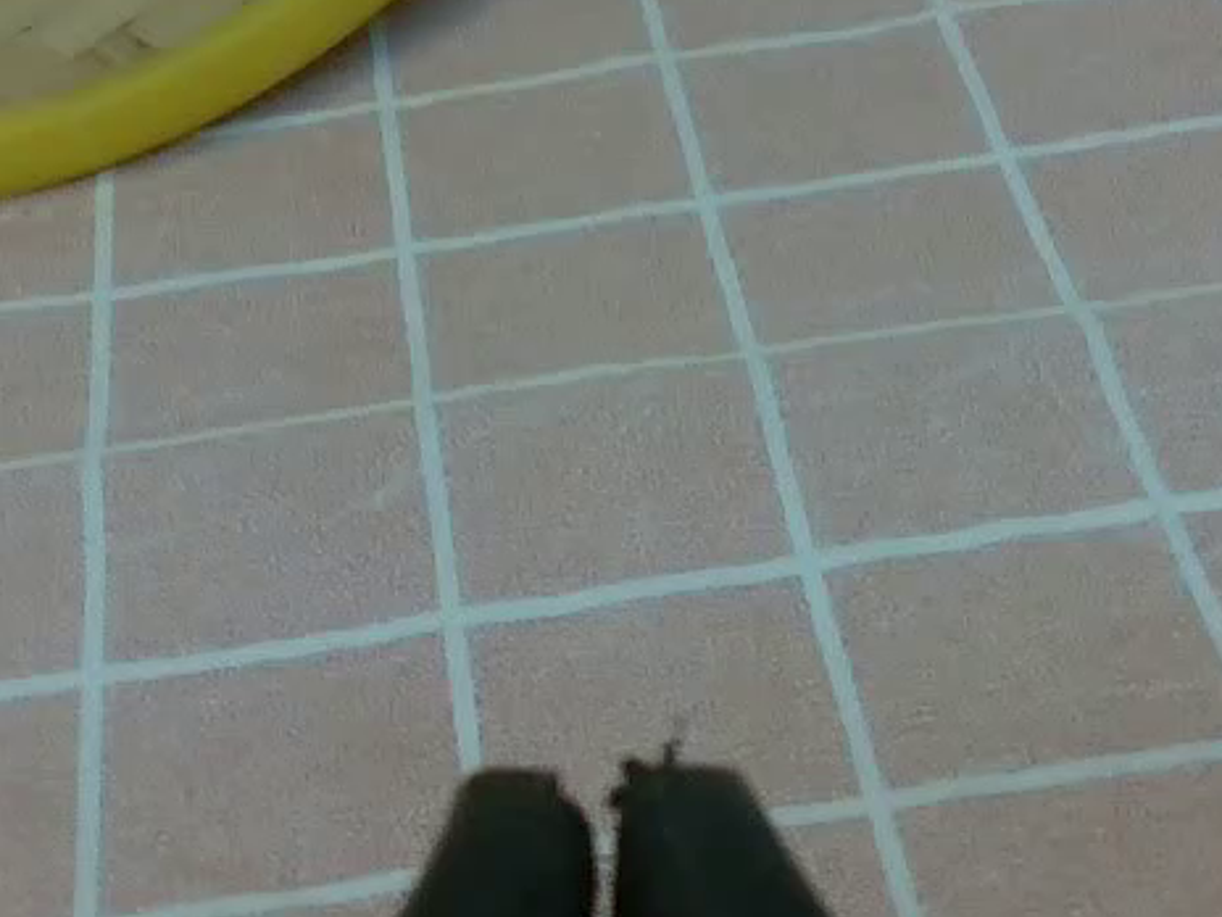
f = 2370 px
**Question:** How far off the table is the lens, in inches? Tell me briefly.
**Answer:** It's 9.2 in up.

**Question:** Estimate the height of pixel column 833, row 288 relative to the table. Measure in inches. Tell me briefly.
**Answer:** It's 0.0 in up.

